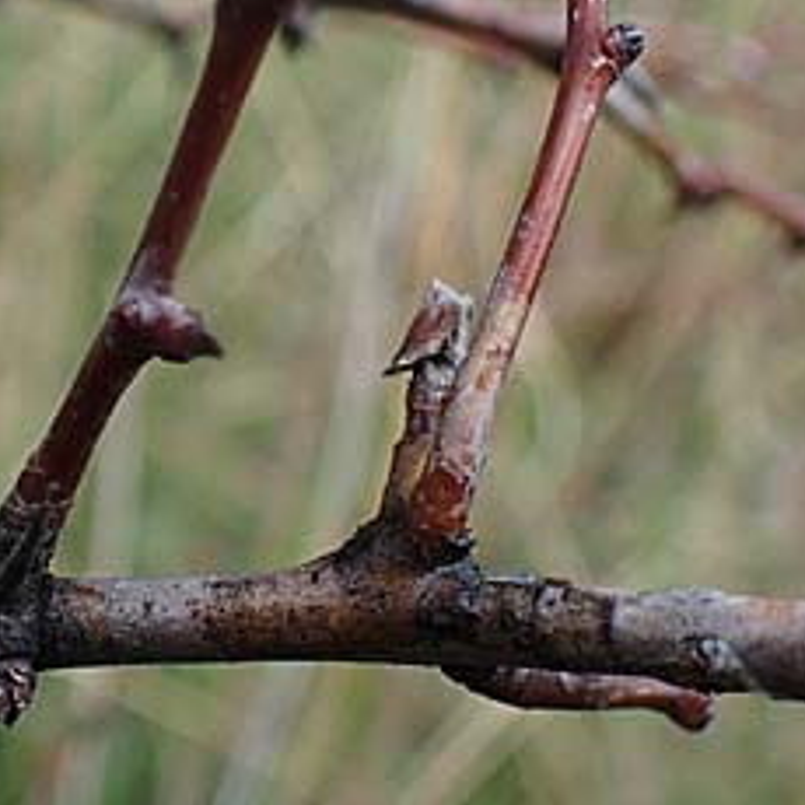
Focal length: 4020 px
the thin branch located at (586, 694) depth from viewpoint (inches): 11.9
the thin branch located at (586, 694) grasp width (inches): 0.1
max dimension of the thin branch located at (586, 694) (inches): 0.8
